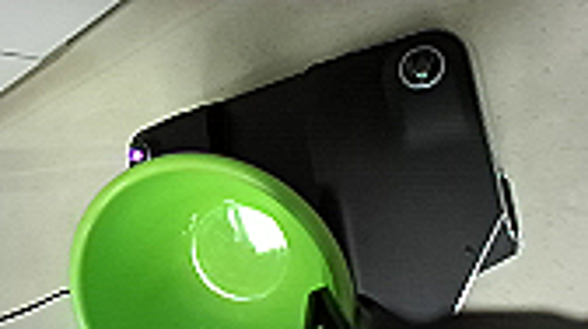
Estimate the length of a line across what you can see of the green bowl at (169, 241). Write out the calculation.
True size ≈ 12.5 cm
Edge pixels: (75, 241), (330, 241)
Size in pixels = 330 - 75 = 255 px
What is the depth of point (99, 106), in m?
1.084
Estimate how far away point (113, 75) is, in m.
1.036
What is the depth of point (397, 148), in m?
0.416
